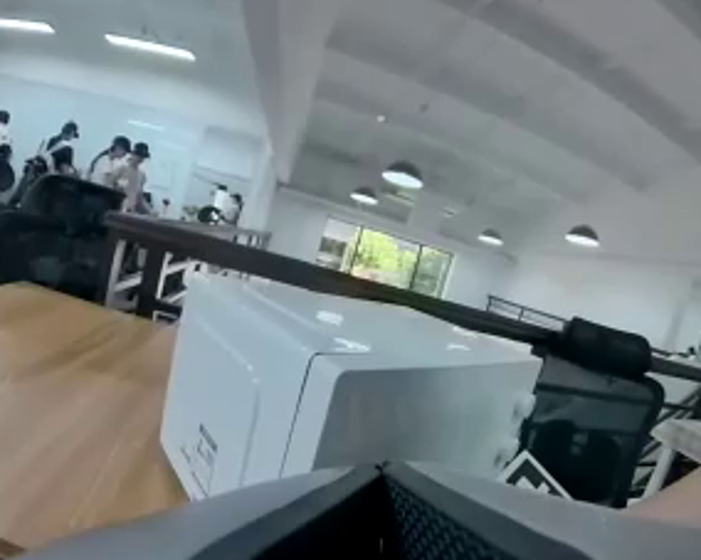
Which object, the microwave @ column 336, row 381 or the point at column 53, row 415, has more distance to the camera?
The point at column 53, row 415

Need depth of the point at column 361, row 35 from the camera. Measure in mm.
3968 millimetres

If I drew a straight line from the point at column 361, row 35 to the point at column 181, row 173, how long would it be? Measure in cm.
311.7 centimetres

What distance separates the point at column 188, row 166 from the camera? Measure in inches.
202.2 inches

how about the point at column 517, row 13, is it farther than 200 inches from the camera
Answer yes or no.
No

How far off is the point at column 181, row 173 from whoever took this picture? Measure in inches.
201.6 inches

